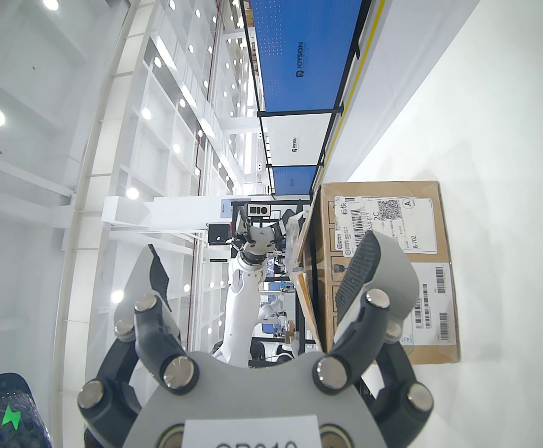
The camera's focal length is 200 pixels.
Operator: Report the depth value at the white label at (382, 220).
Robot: 26.6 centimeters.
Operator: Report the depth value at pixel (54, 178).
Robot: 282.5 centimeters.
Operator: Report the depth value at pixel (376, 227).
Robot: 26.5 centimeters.
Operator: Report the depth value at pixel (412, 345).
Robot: 23.8 centimeters.
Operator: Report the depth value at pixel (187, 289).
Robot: 483.2 centimeters.
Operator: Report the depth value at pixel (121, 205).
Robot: 302.4 centimeters.
